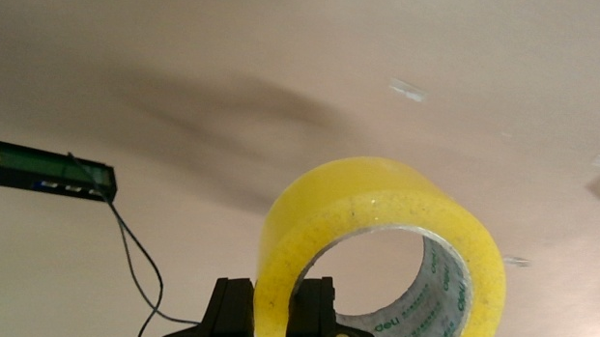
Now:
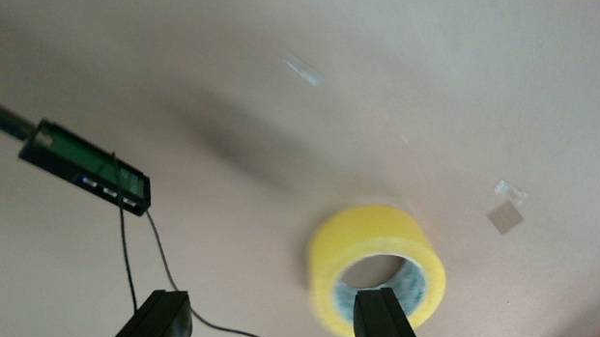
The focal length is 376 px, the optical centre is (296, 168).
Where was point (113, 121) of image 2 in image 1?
[234, 167]
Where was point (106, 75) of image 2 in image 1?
[224, 130]
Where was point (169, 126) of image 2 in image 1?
[285, 162]
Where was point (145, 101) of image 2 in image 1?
[261, 146]
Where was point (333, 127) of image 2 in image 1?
[439, 137]
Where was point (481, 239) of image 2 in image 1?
[584, 209]
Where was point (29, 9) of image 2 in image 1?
[150, 86]
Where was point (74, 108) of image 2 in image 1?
[198, 163]
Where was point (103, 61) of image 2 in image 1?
[221, 118]
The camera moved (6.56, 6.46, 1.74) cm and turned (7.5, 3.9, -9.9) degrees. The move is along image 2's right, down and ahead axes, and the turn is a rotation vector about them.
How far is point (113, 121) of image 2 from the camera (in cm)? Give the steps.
Match in image 1: (234, 167)
Lens distortion: small
Without the rotation = (234, 167) rotated by (-7.5, -3.9, 9.9) degrees = (204, 203)
Disparity in x = 204 - 113 = 91 px
Pixels from centre = 204 - 296 = -92 px
Depth = (focal length × move right - pixels from centre × move ahead) / disparity = (376 × 6.56 - (-92) × 1.74) / 91 = (2466.56 - (-160.08)) / 91 = 2626.64 / 91 = 28.9 cm
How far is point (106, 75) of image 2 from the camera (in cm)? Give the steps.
Match in image 1: (224, 130)
Lens distortion: small
Without the rotation = (224, 130) rotated by (-7.5, -3.9, 9.9) degrees = (201, 165)
Disparity in x = 201 - 106 = 95 px
Pixels from centre = 201 - 296 = -95 px
Depth = (focal length × move right - pixels from centre × move ahead) / disparity = (376 × 6.56 - (-95) × 1.74) / 95 = (2466.56 - (-165.3)) / 95 = 2631.86 / 95 = 27.7 cm
